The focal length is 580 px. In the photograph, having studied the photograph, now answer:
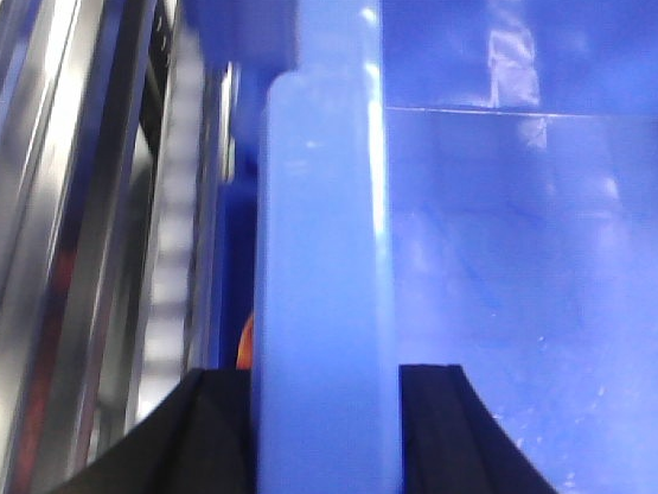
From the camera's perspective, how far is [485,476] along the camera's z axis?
7.8 cm

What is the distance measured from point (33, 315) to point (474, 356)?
0.801 feet

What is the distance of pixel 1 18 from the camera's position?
16.94 inches

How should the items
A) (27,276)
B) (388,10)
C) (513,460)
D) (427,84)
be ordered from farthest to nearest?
(27,276) → (427,84) → (388,10) → (513,460)

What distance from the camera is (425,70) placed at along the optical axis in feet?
0.945

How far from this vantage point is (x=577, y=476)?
10.13 inches

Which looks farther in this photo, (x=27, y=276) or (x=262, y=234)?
(x=27, y=276)

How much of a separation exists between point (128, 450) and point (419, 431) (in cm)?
4.0

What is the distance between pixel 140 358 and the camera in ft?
1.154

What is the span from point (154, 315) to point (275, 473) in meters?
0.308

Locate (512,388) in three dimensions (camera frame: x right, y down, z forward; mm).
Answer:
(81, 63, 266)

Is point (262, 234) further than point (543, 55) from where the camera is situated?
No

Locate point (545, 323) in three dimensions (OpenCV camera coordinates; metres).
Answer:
(0.101, 0.036, 0.279)

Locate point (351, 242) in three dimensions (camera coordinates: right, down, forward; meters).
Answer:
(0.003, -0.001, 0.085)

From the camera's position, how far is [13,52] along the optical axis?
16.57 inches

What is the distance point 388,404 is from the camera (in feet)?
0.266

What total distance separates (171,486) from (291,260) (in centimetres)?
3.3

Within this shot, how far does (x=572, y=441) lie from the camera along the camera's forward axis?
26.1 cm

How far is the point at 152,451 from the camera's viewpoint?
0.263 ft

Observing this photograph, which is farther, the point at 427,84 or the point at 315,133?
the point at 427,84

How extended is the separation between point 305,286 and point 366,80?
0.034 m

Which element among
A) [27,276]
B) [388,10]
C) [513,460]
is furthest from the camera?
[27,276]

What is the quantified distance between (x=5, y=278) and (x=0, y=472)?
0.112 metres
